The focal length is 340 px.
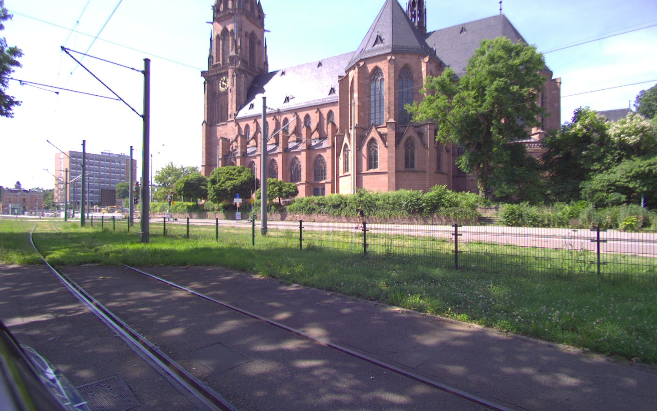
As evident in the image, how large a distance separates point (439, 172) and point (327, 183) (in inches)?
738

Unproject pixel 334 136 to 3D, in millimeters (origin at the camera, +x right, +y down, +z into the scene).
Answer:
(1782, -11079, 57410)

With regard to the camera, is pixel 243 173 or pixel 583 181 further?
pixel 243 173

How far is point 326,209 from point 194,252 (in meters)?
28.5

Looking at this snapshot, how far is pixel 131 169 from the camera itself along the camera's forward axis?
31521mm

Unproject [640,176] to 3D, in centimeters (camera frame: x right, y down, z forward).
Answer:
(2271, -192, 2448)

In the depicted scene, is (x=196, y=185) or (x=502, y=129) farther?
(x=196, y=185)

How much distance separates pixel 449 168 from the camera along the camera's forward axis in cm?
4443

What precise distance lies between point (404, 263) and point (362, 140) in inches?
1427

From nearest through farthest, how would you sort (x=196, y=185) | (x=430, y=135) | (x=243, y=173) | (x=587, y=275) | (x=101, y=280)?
(x=587, y=275) → (x=101, y=280) → (x=430, y=135) → (x=243, y=173) → (x=196, y=185)

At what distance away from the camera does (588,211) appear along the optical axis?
25.1m

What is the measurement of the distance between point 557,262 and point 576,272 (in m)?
2.24

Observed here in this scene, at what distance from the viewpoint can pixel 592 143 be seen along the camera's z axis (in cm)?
2850

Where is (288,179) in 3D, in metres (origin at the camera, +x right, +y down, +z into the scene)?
(-6.29, -4.42, 61.69)

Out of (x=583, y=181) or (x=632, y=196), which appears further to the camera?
(x=583, y=181)

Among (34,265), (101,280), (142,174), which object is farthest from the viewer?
(142,174)

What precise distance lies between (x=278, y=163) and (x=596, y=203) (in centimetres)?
4583

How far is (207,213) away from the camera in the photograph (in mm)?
56019

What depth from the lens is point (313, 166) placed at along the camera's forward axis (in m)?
59.3

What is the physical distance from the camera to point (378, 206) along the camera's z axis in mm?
34644

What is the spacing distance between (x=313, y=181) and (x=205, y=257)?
4950 centimetres

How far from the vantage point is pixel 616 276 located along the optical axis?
20.3 feet

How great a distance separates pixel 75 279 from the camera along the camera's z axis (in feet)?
24.8
